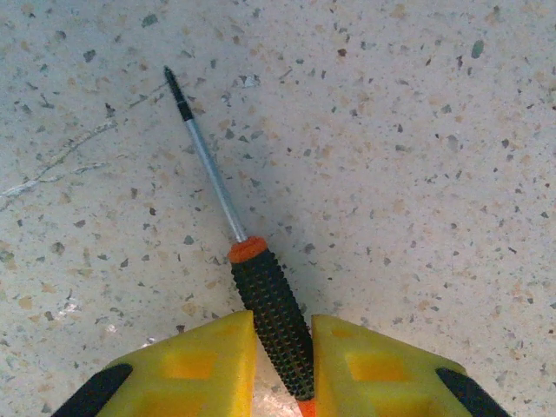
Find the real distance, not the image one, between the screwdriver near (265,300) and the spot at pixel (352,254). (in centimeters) That's roughly 3.0cm.
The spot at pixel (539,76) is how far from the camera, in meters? 0.102m from the camera.
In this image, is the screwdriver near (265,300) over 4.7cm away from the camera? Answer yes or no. Yes
